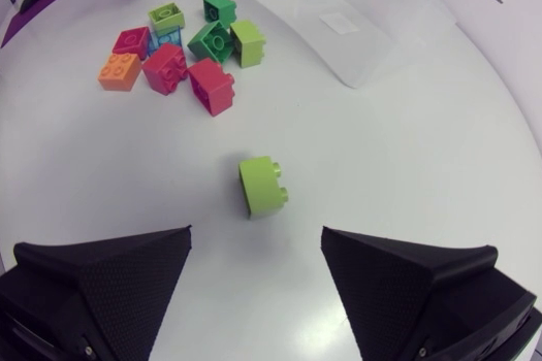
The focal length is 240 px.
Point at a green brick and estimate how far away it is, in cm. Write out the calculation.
Pixel: (266, 196)
Opposite edges: (257, 158), (270, 213)
Span in the image = √((270 − 257)² + (213 − 158)²) = 57 px
Physical span ≈ 3.3 cm
Distance = focal length × physical span / span in the image = 240 × 3.3 / 57 = 13.9 cm
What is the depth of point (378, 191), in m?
0.170
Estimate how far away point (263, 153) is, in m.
0.173
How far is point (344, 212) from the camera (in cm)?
16.3
